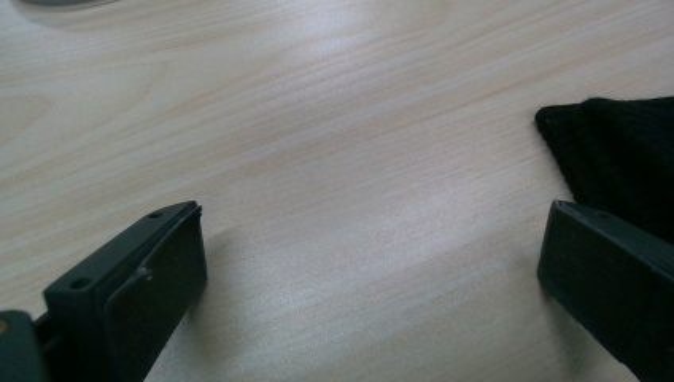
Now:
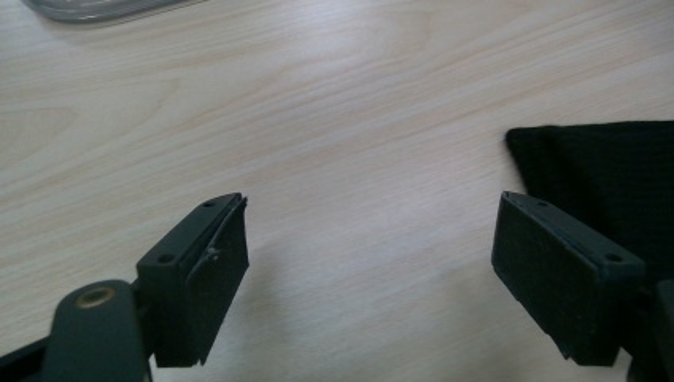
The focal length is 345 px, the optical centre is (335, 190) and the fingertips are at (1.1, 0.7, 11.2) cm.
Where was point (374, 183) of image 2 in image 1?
[397, 171]
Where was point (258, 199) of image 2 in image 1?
[262, 193]
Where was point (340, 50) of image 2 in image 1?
[350, 26]
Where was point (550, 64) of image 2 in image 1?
[587, 35]
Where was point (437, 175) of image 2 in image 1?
[468, 161]
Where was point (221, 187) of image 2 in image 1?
[218, 180]
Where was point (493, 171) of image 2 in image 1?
[528, 156]
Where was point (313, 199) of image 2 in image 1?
[327, 191]
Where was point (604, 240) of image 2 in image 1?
out of view
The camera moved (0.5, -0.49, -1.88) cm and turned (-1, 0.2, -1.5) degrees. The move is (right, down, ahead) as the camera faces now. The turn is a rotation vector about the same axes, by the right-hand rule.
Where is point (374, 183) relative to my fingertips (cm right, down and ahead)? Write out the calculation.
Match in image 1: (397, 171)
Lens distortion: small
Without the rotation = (397, 171) rotated by (1, -0.2, 1.5) degrees = (396, 167)
Shift in x = 396 - 374 = 22 px
Pixels from centre = 396 - 335 = 61 px
Depth = (focal length * move right - pixels from centre * move ahead) / shift = (345 * 0.5 - 61 * (-1.88)) / 22 = (172.5 - (-114.68)) / 22 = 287.18 / 22 = 13.1 cm
Right of the camera = (x - centre x) * depth / focal length = (374 - 335) * 13.1 / 345 = 1.5 cm
Down from the camera = (y - centre y) * depth / focal length = (183 - 190) * 13.1 / 345 = -0.3 cm
Offset = (right, down, depth) - fingertips = (1.5, -0.3, 13.1) - (1.1, 0.7, 11.2) = (0.4, -1.0, 1.9) cm
Between the fingers? no
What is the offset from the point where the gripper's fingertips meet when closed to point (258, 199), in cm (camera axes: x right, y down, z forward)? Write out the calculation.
Match in image 1: (262, 193)
Lens distortion: small
Without the rotation = (262, 193) rotated by (1, -0.2, 1.5) degrees = (261, 185)
Shift in y = 185 - 199 = -14 px
Pixels from centre = 185 - 190 = -5 px
Depth = (focal length * move down - pixels from centre * move ahead) / shift = (345 * (-0.49) - (-5) * (-1.88)) / (-14) = (-169.05 - 9.4) / (-14) = -178.45 / (-14) = 12.7 cm
Right of the camera = (x - centre x) * depth / focal length = (258 - 335) * 12.7 / 345 = -2.8 cm
Down from the camera = (y - centre y) * depth / focal length = (199 - 190) * 12.7 / 345 = 0.3 cm
Offset = (right, down, depth) - fingertips = (-2.8, 0.3, 12.7) - (1.1, 0.7, 11.2) = (-3.9, -0.4, 1.5) cm
Between the fingers? maybe
